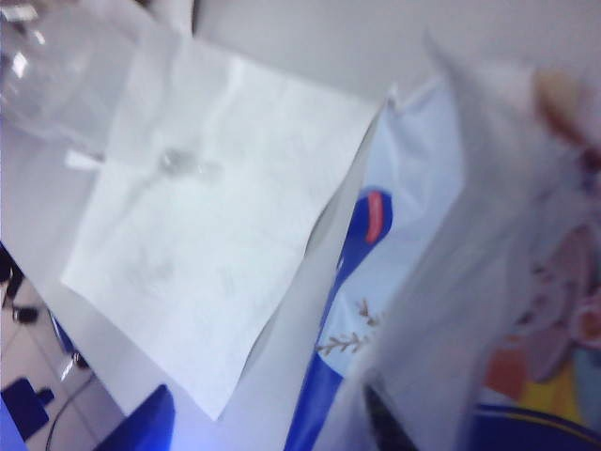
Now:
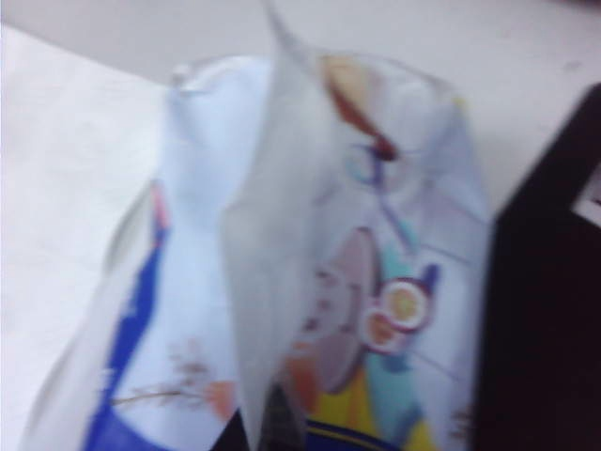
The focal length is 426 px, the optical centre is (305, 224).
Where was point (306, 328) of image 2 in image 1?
[520, 321]
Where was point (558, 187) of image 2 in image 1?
out of view
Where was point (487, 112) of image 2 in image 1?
out of view
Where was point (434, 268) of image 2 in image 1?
out of view
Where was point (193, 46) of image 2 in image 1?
[394, 62]
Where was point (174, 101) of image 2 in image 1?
[390, 117]
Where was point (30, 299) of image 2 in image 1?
[256, 273]
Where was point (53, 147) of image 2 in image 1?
[275, 153]
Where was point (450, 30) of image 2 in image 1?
out of view
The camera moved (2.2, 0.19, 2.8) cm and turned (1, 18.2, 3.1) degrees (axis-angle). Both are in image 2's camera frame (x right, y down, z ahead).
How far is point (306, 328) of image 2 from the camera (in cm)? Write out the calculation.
Match in image 1: (520, 321)
Lens distortion: small
Without the rotation = (520, 321) rotated by (-1, -18.2, -3.1) degrees = (374, 312)
Parallax in x = 374 − 306 = 68 px
Pixels from centre = 374 − 305 = 69 px
Depth = (focal length × move right − pixels from centre × move ahead) / parallax = (426 × 2.2 − 69 × 2.8) / 68 = (937.2 − 193.2) / 68 = 744 / 68 = 10.9 cm
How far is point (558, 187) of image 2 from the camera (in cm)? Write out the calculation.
Match in image 1: out of view, so can't triangulate
Estimated depth ≈ 16.1 cm
